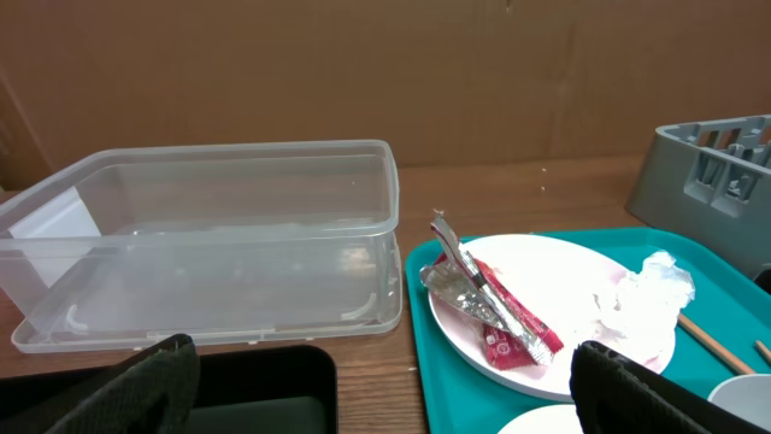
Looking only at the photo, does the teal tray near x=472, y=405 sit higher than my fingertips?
no
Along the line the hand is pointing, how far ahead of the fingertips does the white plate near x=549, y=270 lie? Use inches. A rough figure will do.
9 inches
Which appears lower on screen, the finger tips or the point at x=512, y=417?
the point at x=512, y=417
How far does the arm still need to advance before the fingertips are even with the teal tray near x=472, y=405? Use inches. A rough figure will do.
4 inches
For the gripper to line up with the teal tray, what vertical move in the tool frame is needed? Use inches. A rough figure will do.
6 inches down
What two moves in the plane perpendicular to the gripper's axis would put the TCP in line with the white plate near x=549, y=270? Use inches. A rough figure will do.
6 inches right, 5 inches down
